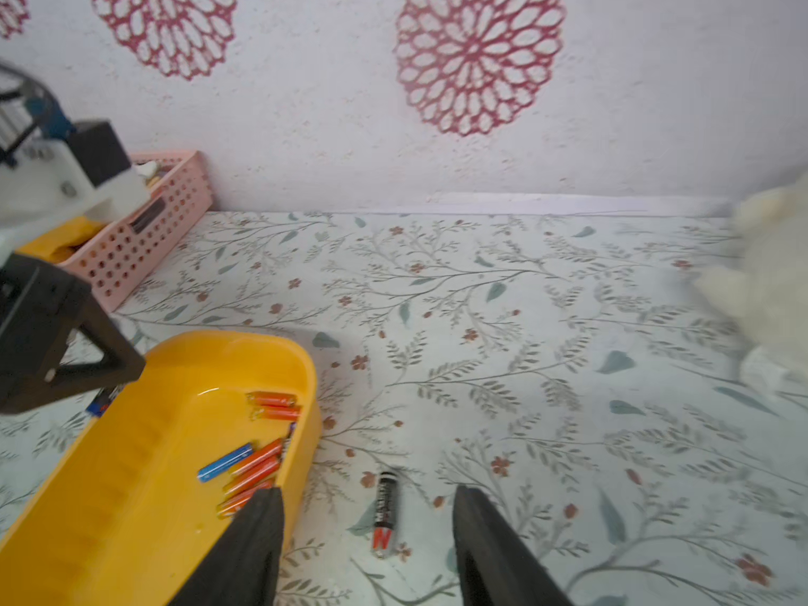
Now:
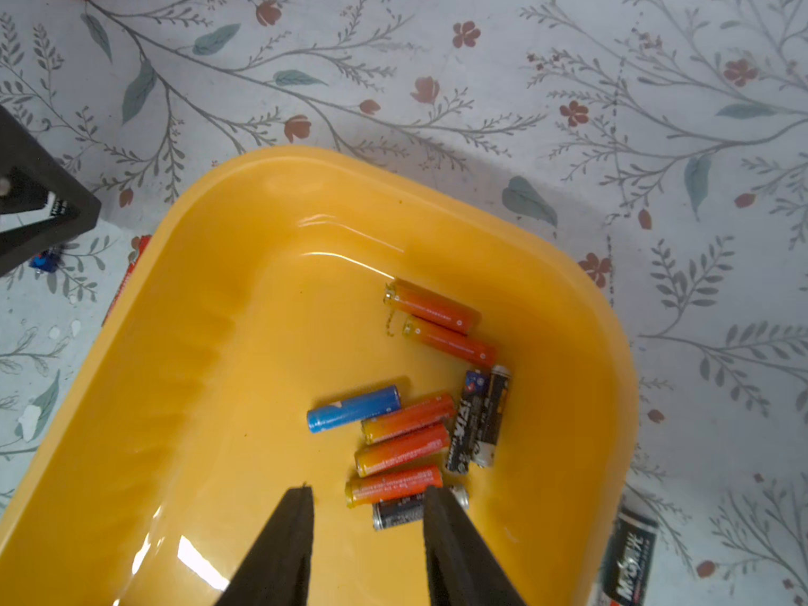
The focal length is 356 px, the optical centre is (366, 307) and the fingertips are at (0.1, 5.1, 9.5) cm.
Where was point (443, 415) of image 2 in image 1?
[275, 450]
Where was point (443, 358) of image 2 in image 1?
[279, 423]
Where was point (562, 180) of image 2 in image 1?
[341, 328]
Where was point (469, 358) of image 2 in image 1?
[291, 418]
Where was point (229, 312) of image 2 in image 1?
[162, 430]
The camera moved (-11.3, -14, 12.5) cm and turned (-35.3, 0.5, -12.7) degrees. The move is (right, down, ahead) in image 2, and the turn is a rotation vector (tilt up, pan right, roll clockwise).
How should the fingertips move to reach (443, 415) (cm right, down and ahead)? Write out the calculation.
In image 1: (275, 450)
Lens distortion: small
With the camera's turn undone = (275, 450) rotated by (35.3, -0.5, 12.7) degrees = (271, 201)
Disparity in y = 201 - 415 = -214 px
Pixels from centre = 201 - 307 = -106 px
Depth = (focal length * move down - pixels from centre * move ahead) / disparity = (356 * (-14) - (-106) * 12.5) / (-214) = (-4984 - (-1325)) / (-214) = -3659 / (-214) = 17.1 cm
Right of the camera ~ 3.7 cm
Down from the camera ~ 4.8 cm
Offset = (right, down, depth) - fingertips = (3.7, 4.8, 17.1) - (0.1, 5.1, 9.5) = (3.6, -0.3, 7.6) cm
Between the fingers? no
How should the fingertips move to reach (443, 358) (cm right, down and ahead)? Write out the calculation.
In image 1: (279, 423)
Lens distortion: small
With the camera's turn undone = (279, 423) rotated by (35.3, -0.5, 12.7) degrees = (276, 175)
Disparity in y = 175 - 358 = -183 px
Pixels from centre = 175 - 307 = -132 px
Depth = (focal length * move down - pixels from centre * move ahead) / disparity = (356 * (-14) - (-132) * 12.5) / (-183) = (-4984 - (-1650)) / (-183) = -3334 / (-183) = 18.2 cm
Right of the camera ~ 3.9 cm
Down from the camera ~ 2.4 cm
Offset = (right, down, depth) - fingertips = (3.9, 2.4, 18.2) - (0.1, 5.1, 9.5) = (3.8, -2.7, 8.7) cm
Between the fingers? no
